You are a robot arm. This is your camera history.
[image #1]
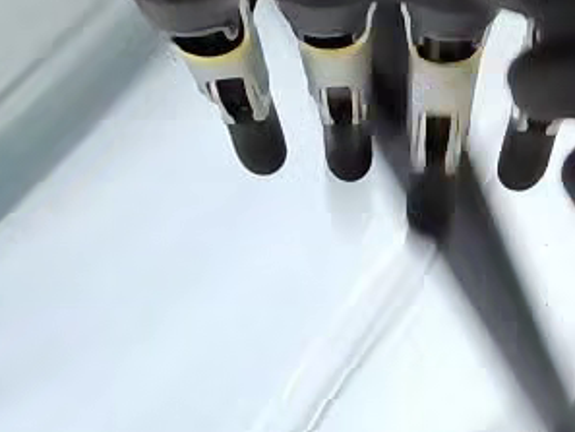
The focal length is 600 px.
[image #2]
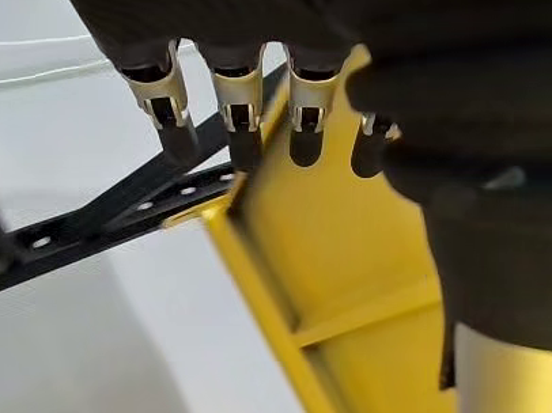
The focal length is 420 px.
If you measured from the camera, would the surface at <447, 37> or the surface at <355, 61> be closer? The surface at <447, 37>.
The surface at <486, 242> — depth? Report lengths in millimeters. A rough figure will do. Roughly 63 millimeters.
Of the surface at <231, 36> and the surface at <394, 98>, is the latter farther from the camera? No.
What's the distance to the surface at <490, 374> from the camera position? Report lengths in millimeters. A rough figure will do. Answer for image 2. Roughly 70 millimeters.
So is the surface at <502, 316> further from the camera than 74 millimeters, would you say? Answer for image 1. Yes.
